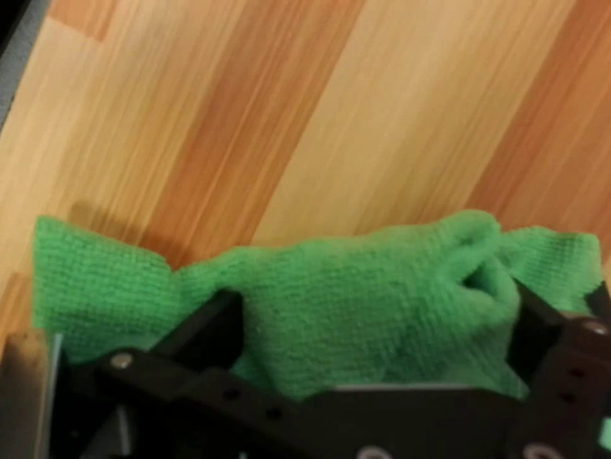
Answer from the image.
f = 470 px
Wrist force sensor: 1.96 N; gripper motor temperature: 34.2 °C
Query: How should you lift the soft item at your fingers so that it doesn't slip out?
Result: Pinch a thick fold firmly, then lift slowly
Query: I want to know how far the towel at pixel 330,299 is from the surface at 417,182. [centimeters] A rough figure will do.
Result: 5
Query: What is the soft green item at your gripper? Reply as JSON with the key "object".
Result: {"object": "cloth"}
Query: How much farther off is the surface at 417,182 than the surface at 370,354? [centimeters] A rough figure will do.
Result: 2
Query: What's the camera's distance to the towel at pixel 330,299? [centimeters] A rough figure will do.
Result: 13
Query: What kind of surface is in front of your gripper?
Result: A striped, wood-look surface
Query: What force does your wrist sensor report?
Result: 1.96 N
